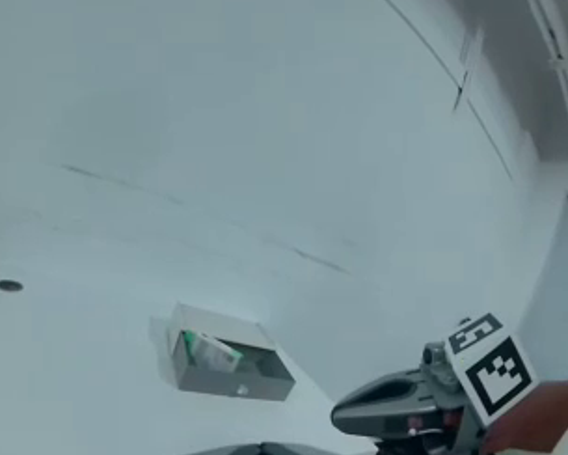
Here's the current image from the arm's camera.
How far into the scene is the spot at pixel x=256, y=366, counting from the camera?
60.1 centimetres
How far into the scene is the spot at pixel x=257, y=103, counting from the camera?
84.4 centimetres
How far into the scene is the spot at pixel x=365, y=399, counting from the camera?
25.9 centimetres
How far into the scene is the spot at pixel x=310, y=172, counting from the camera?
95.5 centimetres
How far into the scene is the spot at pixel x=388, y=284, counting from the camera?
123.1 centimetres
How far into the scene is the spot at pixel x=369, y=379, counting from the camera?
131.4 centimetres
